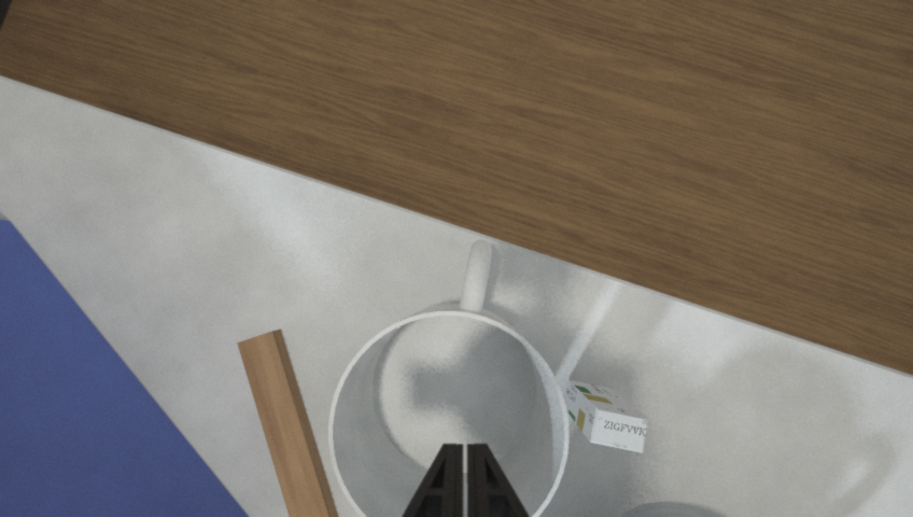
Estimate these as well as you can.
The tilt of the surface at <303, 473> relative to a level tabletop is 0 degrees.
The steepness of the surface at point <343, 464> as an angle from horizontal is 89 degrees.
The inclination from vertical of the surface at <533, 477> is 0 degrees.
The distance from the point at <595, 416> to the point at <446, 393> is 8 cm.
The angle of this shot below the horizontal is 87 degrees.
